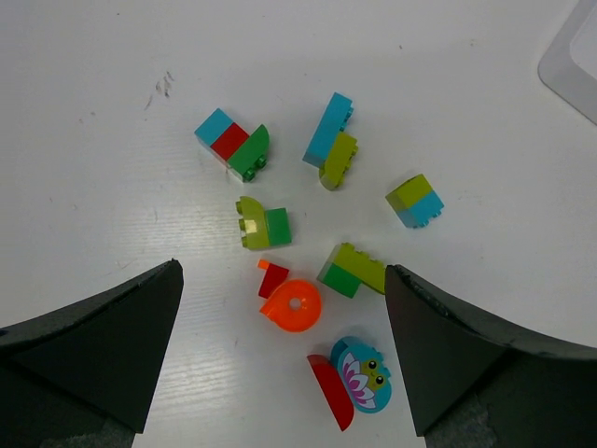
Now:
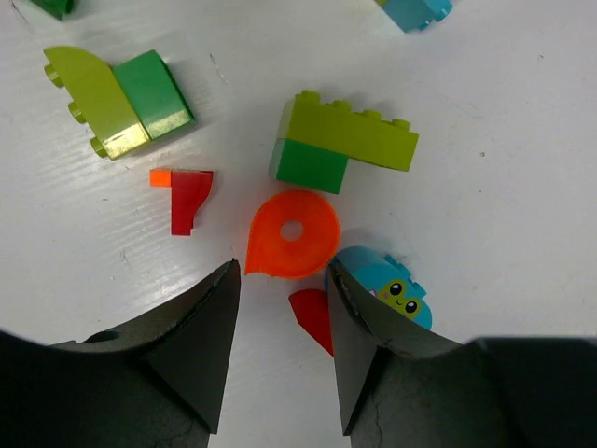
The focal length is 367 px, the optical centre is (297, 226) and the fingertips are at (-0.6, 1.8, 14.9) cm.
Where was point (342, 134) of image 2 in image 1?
[361, 269]
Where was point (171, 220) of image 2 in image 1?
[260, 287]
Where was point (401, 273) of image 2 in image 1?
[378, 357]
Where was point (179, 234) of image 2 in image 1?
[261, 296]
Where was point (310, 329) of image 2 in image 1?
[322, 384]
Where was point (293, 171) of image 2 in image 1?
[331, 279]
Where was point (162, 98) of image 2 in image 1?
[282, 229]
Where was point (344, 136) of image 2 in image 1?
[362, 270]
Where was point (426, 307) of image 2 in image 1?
[389, 384]
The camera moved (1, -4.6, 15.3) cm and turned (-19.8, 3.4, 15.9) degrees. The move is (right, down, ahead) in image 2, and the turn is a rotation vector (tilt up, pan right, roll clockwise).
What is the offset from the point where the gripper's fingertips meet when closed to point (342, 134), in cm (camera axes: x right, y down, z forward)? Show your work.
Same point in image 1: (361, 269)
Lens distortion: small
Corrected for the turn = (361, 269) rotated by (19.8, -3.4, -15.9) degrees = (332, 125)
Shift in x = 332 - 342 = -10 px
Pixels from centre = 332 - 297 = 35 px
Depth = (focal length * move right - pixels from centre * move ahead) / shift = (367 * 1 - 35 * 15.3) / (-10) = (367 - 535.5) / (-10) = -168.5 / (-10) = 16.9 cm
Right of the camera = (x - centre x) * depth / focal length = (342 - 297) * 16.9 / 367 = 2.1 cm
Down from the camera = (y - centre y) * depth / focal length = (134 - 226) * 16.9 / 367 = -4.2 cm
Offset = (right, down, depth) - fingertips = (2.1, -4.2, 16.9) - (-0.6, 1.8, 14.9) = (2.7, -6.0, 2.0) cm
Between the fingers? no
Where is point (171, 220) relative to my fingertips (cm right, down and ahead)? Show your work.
Same point in image 1: (260, 287)
Lens distortion: small
Corrected for the turn = (260, 287) rotated by (19.8, -3.4, -15.9) degrees = (239, 171)
Shift in x = 239 - 171 = 68 px
Pixels from centre = 239 - 297 = -58 px
Depth = (focal length * move right - pixels from centre * move ahead) / shift = (367 * 1 - (-58) * 15.3) / 68 = (367 - (-887.4)) / 68 = 1254.4 / 68 = 18.4 cm
Right of the camera = (x - centre x) * depth / focal length = (171 - 297) * 18.4 / 367 = -6.3 cm
Down from the camera = (y - centre y) * depth / focal length = (220 - 226) * 18.4 / 367 = -0.3 cm
Offset = (right, down, depth) - fingertips = (-6.3, -0.3, 18.4) - (-0.6, 1.8, 14.9) = (-5.7, -2.1, 3.5) cm
Between the fingers? no
